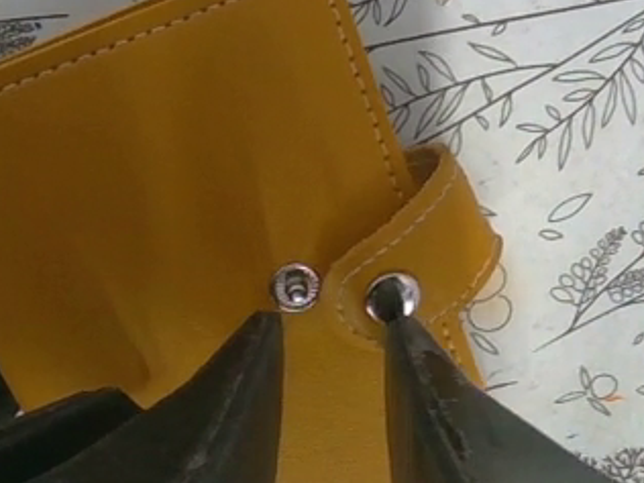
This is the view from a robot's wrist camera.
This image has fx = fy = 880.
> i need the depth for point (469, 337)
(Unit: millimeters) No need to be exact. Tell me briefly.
174 mm from the camera.
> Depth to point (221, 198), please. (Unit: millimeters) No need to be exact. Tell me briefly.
The camera is 144 mm from point (221, 198).
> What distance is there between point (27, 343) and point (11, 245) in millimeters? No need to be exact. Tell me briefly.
Approximately 17 mm.
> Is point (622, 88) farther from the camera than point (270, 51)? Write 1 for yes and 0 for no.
1
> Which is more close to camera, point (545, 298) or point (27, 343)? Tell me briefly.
Point (27, 343), I think.
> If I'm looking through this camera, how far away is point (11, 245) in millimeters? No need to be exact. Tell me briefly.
141 mm.
